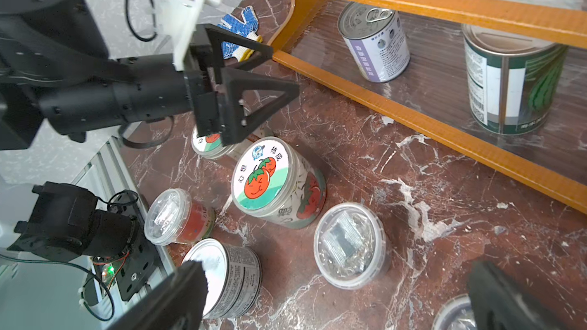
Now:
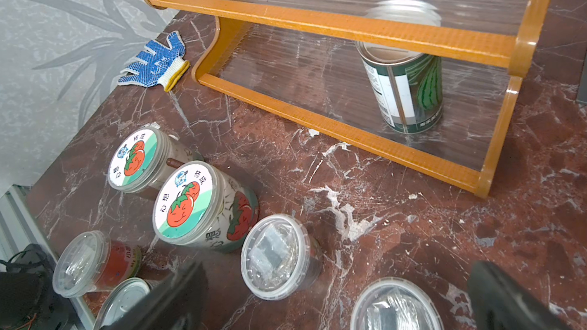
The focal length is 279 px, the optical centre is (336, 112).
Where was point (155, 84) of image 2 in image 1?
[229, 57]
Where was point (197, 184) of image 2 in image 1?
[273, 160]
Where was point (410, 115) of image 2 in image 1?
[512, 114]
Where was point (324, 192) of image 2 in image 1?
[396, 185]
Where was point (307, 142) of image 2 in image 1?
[379, 130]
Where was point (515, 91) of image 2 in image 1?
out of view
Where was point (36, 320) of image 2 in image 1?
[129, 256]
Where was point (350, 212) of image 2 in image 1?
[425, 211]
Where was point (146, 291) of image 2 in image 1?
[221, 252]
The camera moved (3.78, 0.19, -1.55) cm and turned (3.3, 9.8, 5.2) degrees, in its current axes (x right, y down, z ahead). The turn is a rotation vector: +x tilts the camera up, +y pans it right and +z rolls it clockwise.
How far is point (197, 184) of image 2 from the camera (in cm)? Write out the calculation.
Same point in image 1: (273, 160)
Lens distortion: small
Without the rotation = (273, 160) rotated by (-3.3, -9.8, -5.2) degrees = (225, 188)
Shift in x = 225 - 197 = 28 px
Pixels from centre = 225 - 336 = -111 px
Depth = (focal length * move right - pixels from centre * move ahead) / shift = (279 * 3.78 - (-111) * (-1.55)) / 28 = (1054.62 - 172.05) / 28 = 882.57 / 28 = 31.5 cm
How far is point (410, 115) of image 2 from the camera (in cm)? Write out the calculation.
Same point in image 1: (512, 114)
Lens distortion: small
Without the rotation = (512, 114) rotated by (-3.3, -9.8, -5.2) degrees = (452, 117)
Shift in x = 452 - 410 = 42 px
Pixels from centre = 452 - 336 = 116 px
Depth = (focal length * move right - pixels from centre * move ahead) / shift = (279 * 3.78 - 116 * (-1.55)) / 42 = (1054.62 - (-179.8)) / 42 = 1234.42 / 42 = 29.4 cm
